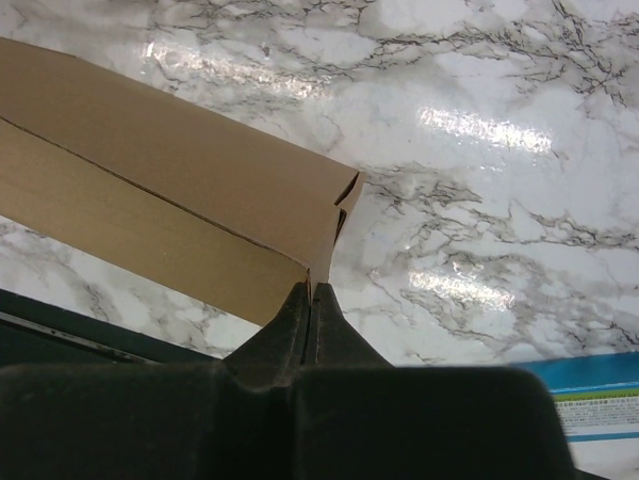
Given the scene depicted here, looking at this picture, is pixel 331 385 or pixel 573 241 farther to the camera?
pixel 573 241

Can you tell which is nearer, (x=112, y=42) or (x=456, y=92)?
(x=456, y=92)

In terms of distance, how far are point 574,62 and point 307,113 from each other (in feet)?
0.668

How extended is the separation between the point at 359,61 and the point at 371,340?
0.233 meters

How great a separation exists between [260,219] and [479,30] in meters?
0.245

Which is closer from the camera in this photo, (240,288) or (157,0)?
(240,288)

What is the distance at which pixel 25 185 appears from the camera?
0.185 metres

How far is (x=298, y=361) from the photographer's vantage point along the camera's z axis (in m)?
0.083

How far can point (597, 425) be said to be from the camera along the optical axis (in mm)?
316

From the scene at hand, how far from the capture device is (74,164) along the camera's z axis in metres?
0.178

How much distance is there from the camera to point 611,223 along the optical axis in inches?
12.59

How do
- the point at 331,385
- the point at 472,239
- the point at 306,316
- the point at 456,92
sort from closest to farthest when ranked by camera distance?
the point at 331,385, the point at 306,316, the point at 456,92, the point at 472,239

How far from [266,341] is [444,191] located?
0.273 meters

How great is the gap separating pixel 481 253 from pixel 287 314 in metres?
0.270

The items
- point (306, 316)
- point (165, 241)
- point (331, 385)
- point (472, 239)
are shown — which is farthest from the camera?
point (472, 239)

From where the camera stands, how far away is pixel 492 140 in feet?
1.048

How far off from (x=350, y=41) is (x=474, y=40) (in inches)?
3.64

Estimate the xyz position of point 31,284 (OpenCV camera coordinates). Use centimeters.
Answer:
(-28.0, 4.3, 40.9)

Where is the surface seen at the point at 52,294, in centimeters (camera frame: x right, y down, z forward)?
(-25.8, 5.3, 40.9)

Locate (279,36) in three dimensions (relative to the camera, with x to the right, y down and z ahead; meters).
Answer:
(-0.031, -0.159, 0.326)

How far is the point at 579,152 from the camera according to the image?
12.29 inches

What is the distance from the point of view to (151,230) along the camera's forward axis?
17.7 cm

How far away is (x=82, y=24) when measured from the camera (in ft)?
1.135
